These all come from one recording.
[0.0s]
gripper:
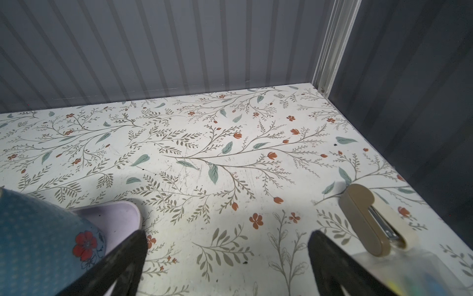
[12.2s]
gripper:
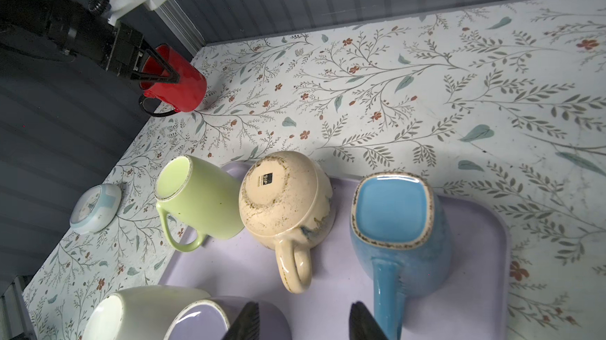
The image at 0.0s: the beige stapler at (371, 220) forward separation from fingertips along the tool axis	55 millimetres.
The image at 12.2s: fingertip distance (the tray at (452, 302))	168 millimetres.
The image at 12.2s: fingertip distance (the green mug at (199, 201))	213 millimetres.
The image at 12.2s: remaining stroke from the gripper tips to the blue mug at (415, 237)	45 millimetres.
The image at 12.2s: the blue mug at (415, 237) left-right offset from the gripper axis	Right: 66 millimetres.
